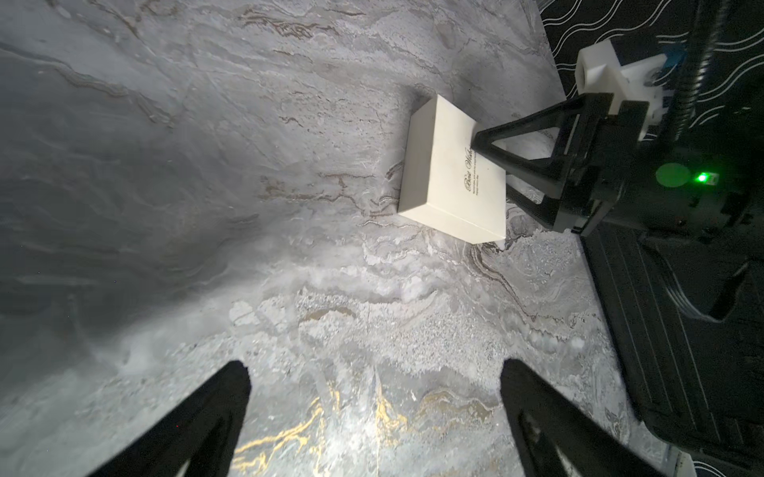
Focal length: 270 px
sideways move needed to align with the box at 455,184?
Just about 65 mm to the right.

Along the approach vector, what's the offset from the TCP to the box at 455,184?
The box at 455,184: 147 mm.

